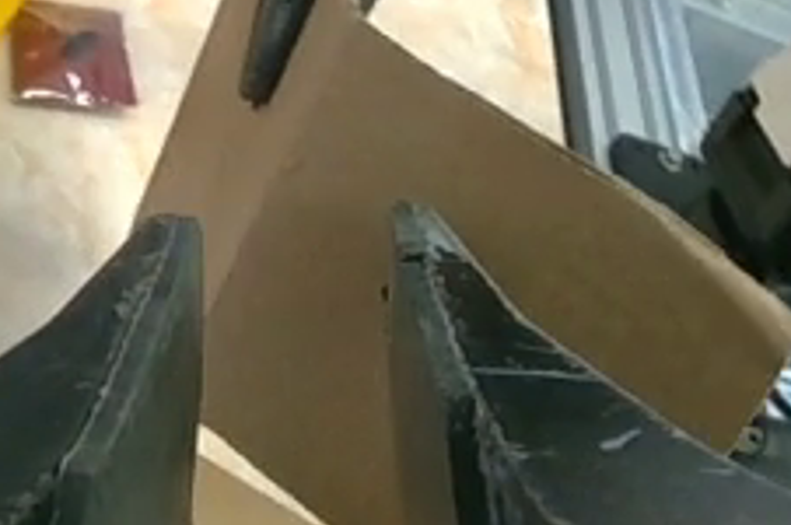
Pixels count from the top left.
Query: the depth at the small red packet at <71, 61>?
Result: roughly 67.8 centimeters
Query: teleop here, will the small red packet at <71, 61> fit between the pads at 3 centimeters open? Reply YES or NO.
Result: NO
